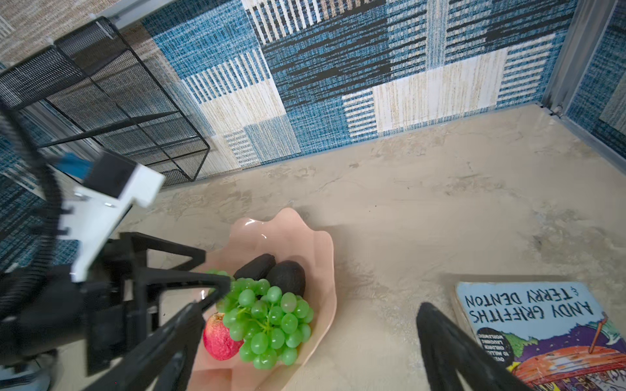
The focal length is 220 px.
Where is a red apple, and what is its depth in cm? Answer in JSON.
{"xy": [220, 338], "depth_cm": 27.9}
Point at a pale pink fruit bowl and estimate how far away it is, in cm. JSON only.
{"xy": [305, 237], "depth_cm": 37.0}
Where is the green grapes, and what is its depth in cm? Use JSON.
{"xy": [271, 322], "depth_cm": 25.5}
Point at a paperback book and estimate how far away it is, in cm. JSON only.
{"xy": [542, 322], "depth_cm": 22.3}
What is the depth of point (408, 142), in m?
0.499
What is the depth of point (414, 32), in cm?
42.5
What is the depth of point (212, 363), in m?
0.287
